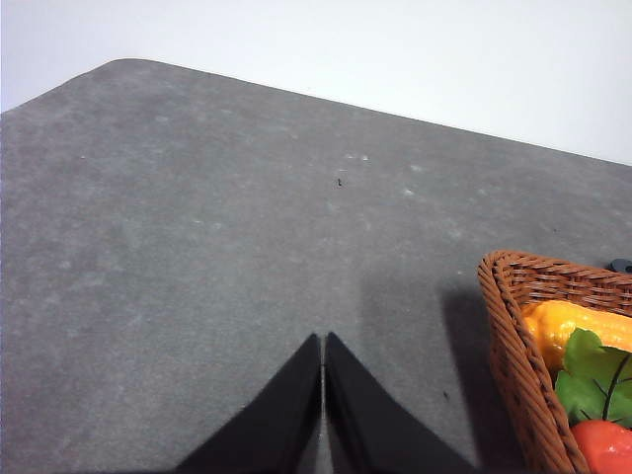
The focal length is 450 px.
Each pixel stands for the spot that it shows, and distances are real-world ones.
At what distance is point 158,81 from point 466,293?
1.692ft

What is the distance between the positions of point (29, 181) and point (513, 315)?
0.377 m

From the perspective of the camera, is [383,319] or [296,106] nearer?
[383,319]

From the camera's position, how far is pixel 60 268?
297mm

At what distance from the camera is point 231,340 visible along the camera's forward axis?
0.908 feet

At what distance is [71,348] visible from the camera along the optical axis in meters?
0.248

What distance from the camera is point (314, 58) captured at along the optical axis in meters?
0.697

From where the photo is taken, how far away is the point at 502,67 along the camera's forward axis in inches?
27.34

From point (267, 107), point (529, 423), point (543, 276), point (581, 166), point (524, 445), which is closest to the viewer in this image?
point (529, 423)

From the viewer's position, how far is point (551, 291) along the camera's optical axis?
306mm

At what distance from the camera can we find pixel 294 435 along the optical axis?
7.7 cm

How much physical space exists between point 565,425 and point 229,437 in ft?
0.543

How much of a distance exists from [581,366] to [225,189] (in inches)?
12.56

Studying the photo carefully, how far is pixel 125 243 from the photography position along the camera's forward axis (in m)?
0.331

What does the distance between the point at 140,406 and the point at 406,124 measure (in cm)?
59.0

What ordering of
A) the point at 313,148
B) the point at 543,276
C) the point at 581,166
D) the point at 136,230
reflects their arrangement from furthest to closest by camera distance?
1. the point at 581,166
2. the point at 313,148
3. the point at 136,230
4. the point at 543,276

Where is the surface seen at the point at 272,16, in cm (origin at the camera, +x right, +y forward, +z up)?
(-8.4, 66.5, 32.5)

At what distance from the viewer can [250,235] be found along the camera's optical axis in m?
0.371

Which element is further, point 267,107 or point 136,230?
point 267,107

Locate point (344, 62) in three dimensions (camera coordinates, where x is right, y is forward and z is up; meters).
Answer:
(0.024, 0.698, 0.270)

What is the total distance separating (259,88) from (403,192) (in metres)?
0.336

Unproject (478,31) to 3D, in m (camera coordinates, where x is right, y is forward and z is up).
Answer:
(0.221, 0.667, 0.304)

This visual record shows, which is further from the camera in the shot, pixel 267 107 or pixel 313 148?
pixel 267 107
